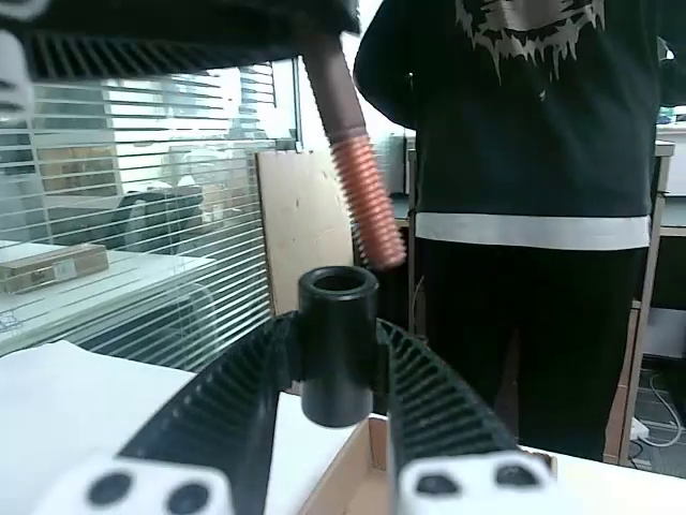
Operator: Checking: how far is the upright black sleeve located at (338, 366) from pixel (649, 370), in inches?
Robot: 77.3 in
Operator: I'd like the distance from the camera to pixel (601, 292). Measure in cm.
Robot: 78.2 cm.
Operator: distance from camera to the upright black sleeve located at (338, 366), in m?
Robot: Around 0.134 m.
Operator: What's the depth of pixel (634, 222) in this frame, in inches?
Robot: 29.3 in from the camera.
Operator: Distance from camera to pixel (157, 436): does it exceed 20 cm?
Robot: no
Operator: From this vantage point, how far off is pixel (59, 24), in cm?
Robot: Around 10.8 cm.
